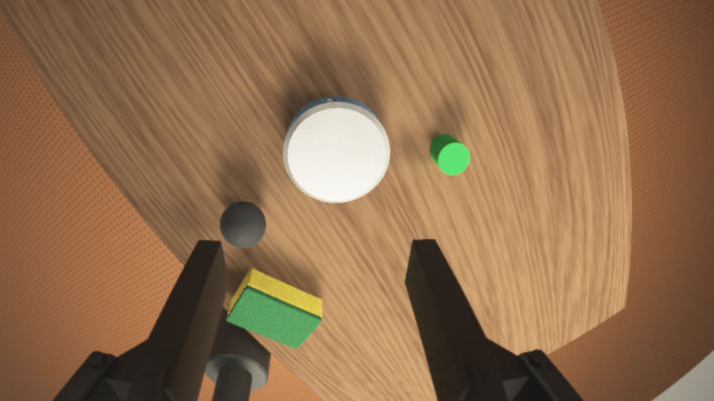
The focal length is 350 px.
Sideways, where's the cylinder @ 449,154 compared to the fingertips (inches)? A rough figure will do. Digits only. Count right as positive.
+4
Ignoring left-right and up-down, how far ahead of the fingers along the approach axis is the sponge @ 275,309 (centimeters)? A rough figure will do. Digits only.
16
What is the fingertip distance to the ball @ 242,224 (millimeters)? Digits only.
184
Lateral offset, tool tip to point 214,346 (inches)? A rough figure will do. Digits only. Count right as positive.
-5
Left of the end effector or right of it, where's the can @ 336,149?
right
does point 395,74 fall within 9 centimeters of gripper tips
no
